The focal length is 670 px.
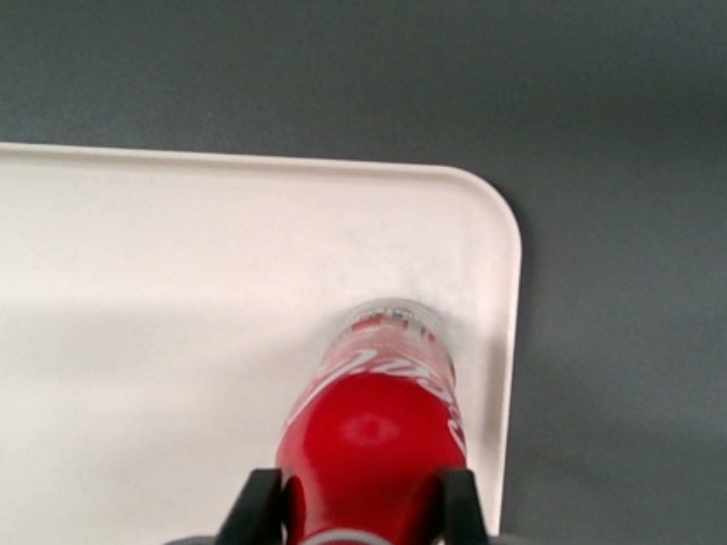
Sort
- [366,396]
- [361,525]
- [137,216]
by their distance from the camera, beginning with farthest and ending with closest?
[137,216]
[366,396]
[361,525]

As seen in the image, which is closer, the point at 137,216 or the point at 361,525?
the point at 361,525

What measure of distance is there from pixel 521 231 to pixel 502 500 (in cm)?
11.4

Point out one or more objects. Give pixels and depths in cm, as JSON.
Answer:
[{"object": "tray", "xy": [94, 311], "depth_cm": 29.3}, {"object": "bottle", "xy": [373, 434], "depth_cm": 13.8}]

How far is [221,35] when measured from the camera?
0.927 ft

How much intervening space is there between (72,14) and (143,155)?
0.068 meters

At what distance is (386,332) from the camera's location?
21.1 cm

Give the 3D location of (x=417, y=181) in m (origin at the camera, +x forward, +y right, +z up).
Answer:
(0.276, 0.022, 0.037)

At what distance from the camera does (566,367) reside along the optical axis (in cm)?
27.5

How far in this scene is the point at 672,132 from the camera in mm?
266

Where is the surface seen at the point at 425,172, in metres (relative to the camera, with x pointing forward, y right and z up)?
(0.274, 0.026, 0.041)

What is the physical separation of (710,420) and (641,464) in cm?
3.4

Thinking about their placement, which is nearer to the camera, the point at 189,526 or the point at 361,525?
the point at 361,525

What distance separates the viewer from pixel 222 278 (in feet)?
0.939

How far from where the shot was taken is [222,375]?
0.946 ft

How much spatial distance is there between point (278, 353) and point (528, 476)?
4.64 inches

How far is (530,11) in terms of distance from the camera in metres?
0.269

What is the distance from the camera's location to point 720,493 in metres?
0.271
